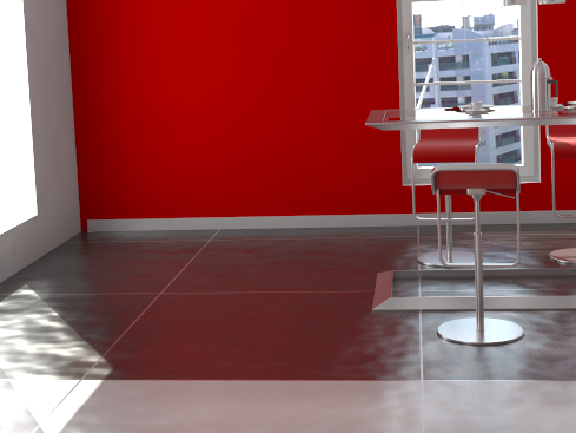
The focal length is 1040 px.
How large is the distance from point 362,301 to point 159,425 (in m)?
1.92

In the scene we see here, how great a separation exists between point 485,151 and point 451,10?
1080mm

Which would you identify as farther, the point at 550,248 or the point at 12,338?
the point at 550,248

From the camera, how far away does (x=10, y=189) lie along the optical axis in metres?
7.21

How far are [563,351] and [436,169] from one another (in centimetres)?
100

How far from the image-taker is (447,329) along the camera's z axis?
5180mm

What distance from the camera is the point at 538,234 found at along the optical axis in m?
7.34

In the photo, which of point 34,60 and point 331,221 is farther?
point 331,221

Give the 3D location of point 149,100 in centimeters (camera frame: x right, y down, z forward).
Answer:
(-106, -88, 790)

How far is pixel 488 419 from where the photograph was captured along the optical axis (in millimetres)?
4066

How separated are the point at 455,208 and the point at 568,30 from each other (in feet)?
4.99

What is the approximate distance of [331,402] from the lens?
4303 millimetres

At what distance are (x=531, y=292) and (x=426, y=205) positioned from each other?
203cm

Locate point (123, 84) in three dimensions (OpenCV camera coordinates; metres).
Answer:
(-1.26, -1.01, 7.90)

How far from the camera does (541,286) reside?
596 cm

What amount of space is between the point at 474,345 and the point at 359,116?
309 cm

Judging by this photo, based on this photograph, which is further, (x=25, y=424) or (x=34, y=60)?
(x=34, y=60)

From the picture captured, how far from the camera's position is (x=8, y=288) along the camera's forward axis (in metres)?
6.43

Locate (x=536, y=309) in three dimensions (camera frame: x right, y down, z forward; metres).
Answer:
(1.29, 0.48, 5.49)

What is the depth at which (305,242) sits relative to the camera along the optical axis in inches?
291

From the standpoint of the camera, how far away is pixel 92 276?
21.8ft

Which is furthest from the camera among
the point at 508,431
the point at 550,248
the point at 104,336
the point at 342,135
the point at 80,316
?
the point at 342,135

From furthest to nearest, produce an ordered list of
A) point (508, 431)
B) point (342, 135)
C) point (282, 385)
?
point (342, 135)
point (282, 385)
point (508, 431)
